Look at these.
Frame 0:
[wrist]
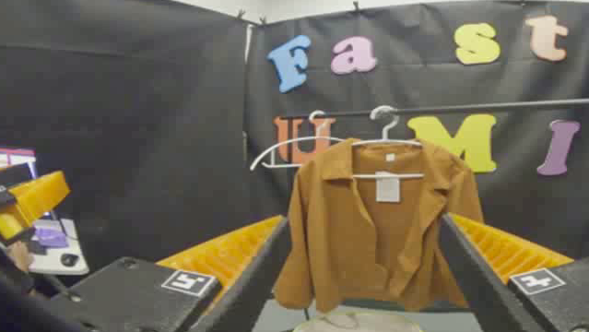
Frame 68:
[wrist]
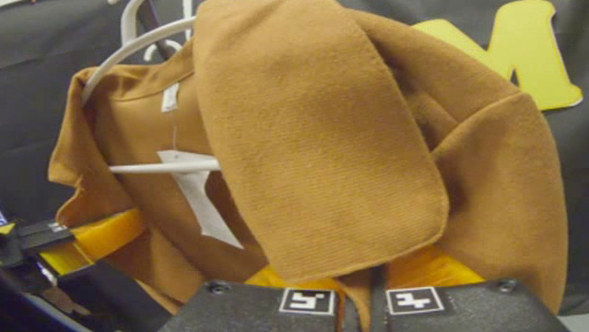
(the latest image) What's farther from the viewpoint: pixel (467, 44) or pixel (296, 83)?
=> Pixel (467, 44).
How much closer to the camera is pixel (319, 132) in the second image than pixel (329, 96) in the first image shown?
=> 116.2 cm.
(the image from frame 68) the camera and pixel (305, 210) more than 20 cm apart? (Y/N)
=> N.
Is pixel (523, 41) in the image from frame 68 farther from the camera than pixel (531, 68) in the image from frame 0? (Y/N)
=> N.
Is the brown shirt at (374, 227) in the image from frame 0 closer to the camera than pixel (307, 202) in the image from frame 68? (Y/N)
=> N.
